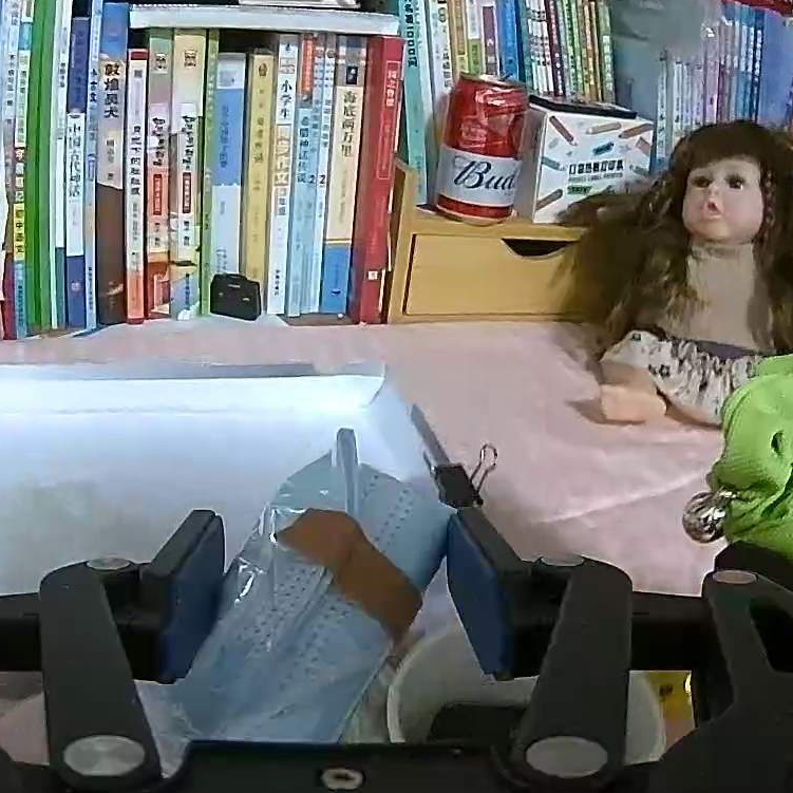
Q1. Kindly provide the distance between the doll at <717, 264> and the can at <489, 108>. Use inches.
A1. approx. 8.4 in

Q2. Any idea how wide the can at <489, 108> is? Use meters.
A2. approx. 0.065 m

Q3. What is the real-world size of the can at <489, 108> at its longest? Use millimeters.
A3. approx. 116 mm

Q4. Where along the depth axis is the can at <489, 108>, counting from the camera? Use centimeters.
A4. approx. 58.9 cm

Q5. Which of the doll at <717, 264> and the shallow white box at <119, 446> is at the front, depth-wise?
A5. the shallow white box

